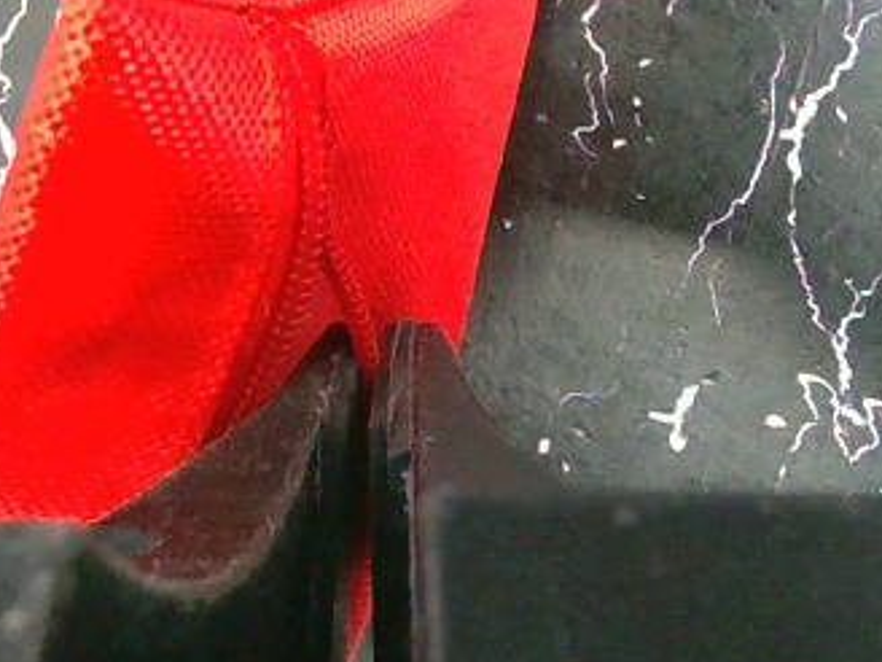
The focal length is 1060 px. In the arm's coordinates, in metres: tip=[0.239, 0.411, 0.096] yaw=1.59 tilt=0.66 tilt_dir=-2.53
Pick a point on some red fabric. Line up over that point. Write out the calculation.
Red fabric: pixel (259, 160)
Going straight down, the gripper lands at: (530, 187)
Gap right in the picture ≈ 0.007 m, after correcting for the viewing angle (in raw pixels, the point is left of the landing spot)
Gap up in the picture ≈ 0.038 m
Picture right, in the arm's axes = (cos(yaw), sin(yaw)) = (cos(1.59), sin(1.59)) = (-0.019, 1.000)
Picture up, in the arm's axes = (-sin(yaw), cos(yaw)) = (-1.000, -0.019)
Move = gap right × picture right + gap up × picture up = 0.007 × (-0.019, 1.000) + 0.038 × (-1.000, -0.019) = (-0.038, 0.006) m
Goal = tip + move = (0.239, 0.411) + (-0.038, 0.006) = (0.201, 0.417) m
Length of the move = √((-0.038)² + 0.006²) = 0.038 m
Lined up already (within 0.02 m)? 0.038 ≥ 0.02, so no
